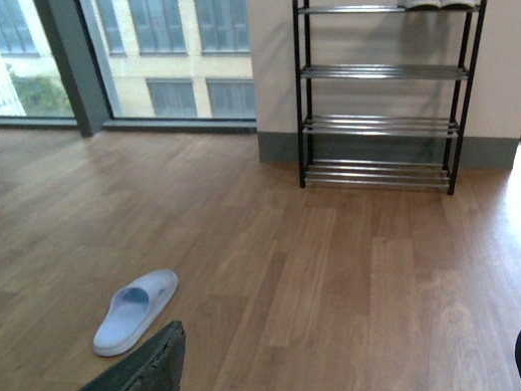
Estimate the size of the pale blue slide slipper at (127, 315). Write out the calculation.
True size ≈ 23.5 cm
Endpoints: (96, 354), (164, 269)
Size in pixels = sqrt((164 - 96)^2 + (354 - 269)^2) = 109 px
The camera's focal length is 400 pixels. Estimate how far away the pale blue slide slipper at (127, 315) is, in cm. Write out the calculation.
Depth = focal length * true size / size in pixels = 400 * 23.5 / 109 = 86.2 cm
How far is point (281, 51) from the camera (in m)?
1.372
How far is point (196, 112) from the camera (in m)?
1.961
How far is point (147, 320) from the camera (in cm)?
83.1
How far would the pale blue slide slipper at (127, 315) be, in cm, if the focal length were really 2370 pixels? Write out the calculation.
Depth = focal length * true size / size in pixels = 2370 * 23.5 / 109 = 511.0 cm
